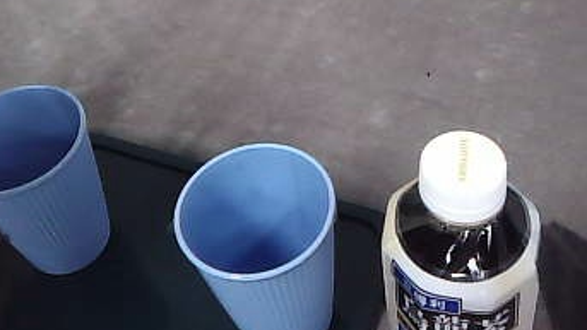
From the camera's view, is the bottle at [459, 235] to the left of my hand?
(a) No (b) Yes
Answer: a
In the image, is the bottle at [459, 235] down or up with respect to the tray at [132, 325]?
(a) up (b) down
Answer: a
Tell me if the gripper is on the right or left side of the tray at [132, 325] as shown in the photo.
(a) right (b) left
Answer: a
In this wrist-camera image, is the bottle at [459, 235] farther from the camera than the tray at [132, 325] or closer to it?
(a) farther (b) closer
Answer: b
